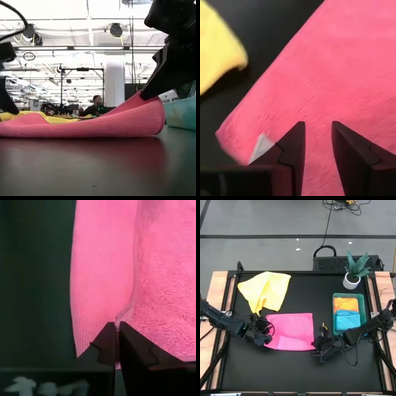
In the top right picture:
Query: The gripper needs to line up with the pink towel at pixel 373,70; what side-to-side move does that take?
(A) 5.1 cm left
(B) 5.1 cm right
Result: B
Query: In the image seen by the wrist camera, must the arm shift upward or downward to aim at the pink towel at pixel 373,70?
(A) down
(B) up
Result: B
